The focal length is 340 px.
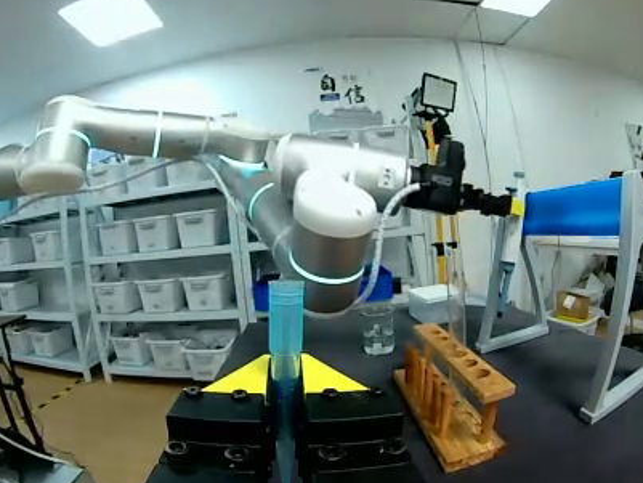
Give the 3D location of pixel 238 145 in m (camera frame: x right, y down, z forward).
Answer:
(-0.152, -0.179, 0.596)

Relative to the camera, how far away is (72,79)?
225.5 cm

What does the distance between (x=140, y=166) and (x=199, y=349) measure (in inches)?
50.96

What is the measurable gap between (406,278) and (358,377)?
2127mm

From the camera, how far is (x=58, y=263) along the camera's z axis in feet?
6.409

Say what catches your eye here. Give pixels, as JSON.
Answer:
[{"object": "bluish test tube", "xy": [284, 326]}]

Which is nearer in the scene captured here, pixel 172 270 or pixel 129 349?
pixel 129 349

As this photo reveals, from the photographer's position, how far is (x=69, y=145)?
1.550 ft

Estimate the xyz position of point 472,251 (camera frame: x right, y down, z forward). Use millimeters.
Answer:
(1261, 83, 2628)

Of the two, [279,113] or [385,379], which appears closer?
[385,379]

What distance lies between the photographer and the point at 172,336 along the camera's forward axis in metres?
2.282

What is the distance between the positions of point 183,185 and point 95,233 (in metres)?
1.025

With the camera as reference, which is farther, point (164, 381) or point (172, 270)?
point (172, 270)

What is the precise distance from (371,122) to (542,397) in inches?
99.25

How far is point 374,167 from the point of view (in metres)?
0.454

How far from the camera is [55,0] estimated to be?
1239 millimetres

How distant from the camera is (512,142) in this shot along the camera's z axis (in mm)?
2644

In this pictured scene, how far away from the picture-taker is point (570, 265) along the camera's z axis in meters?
2.616
